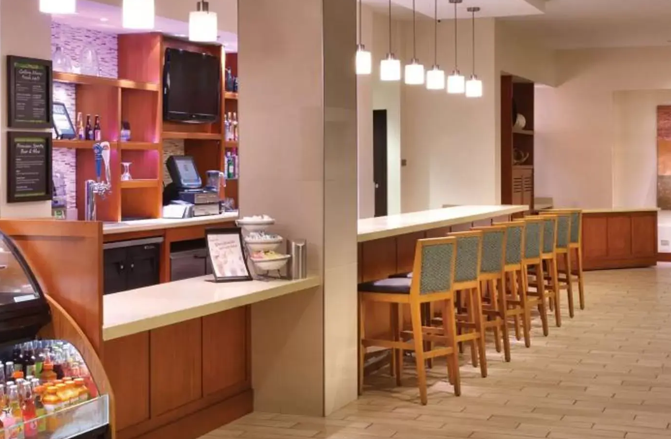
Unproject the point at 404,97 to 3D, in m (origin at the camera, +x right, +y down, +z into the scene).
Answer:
(0.78, -1.39, 12.34)

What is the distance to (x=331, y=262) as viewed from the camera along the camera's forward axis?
6152 mm

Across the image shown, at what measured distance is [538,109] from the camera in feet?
53.3

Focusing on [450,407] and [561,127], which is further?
[561,127]

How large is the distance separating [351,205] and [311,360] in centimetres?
99

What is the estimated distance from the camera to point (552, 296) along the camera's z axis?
376 inches

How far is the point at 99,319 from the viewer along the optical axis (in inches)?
154

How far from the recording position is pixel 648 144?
15922 millimetres

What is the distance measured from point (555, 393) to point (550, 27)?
302 inches

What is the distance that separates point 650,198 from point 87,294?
1322 cm

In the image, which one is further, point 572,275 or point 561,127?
point 561,127

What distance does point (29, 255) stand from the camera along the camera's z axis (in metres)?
3.99

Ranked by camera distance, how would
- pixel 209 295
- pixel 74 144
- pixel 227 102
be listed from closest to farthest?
pixel 209 295 → pixel 74 144 → pixel 227 102

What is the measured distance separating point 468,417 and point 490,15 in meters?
6.57

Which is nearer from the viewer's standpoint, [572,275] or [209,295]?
[209,295]

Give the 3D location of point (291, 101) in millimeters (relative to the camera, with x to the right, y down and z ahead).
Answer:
(-245, -661, 6050)

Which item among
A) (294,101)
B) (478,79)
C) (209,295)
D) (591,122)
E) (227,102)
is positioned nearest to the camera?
(209,295)

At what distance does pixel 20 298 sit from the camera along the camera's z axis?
150 inches

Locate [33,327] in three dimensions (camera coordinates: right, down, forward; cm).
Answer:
(-109, 39, 389)

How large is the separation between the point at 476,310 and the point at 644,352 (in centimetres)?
174

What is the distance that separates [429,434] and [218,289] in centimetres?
134

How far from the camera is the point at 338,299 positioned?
247 inches

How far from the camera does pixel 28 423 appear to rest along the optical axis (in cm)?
358
